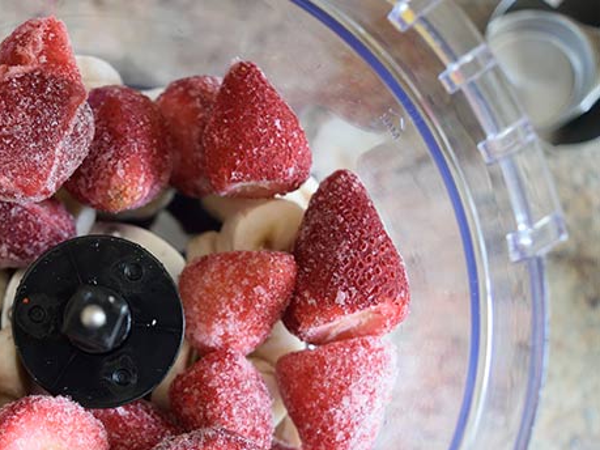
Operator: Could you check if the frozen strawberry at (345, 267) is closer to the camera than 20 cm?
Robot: No
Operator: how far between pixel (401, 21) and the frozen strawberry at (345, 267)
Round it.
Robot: 6 cm
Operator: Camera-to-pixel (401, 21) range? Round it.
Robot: 34 cm
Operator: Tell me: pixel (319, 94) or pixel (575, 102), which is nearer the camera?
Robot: Pixel (319, 94)
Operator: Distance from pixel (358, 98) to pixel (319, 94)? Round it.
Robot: 1 cm
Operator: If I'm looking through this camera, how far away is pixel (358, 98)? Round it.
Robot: 36 cm
